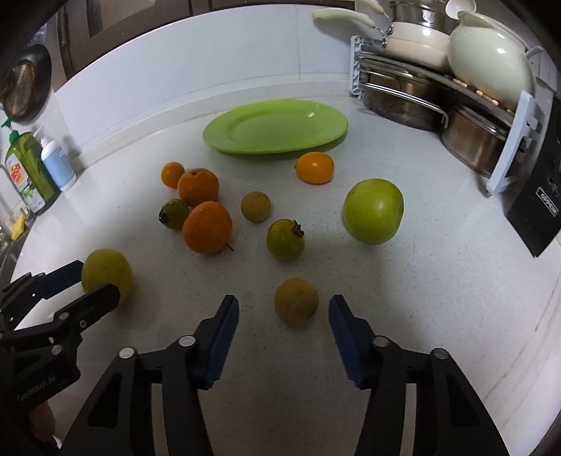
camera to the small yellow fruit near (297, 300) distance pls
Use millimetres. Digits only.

119

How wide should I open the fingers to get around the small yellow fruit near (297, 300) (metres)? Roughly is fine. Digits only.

0.03

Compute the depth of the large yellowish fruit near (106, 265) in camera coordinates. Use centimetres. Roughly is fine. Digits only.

12

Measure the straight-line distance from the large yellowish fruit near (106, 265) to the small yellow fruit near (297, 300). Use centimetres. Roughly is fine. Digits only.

14

